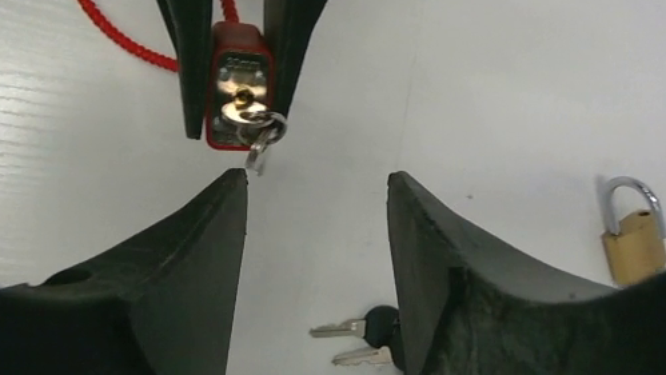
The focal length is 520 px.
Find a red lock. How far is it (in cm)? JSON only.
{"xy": [240, 74], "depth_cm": 15.3}
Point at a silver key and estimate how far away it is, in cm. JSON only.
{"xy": [374, 356], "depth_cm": 27.7}
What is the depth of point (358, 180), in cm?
28.2
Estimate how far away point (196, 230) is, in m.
0.10
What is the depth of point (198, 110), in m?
0.16
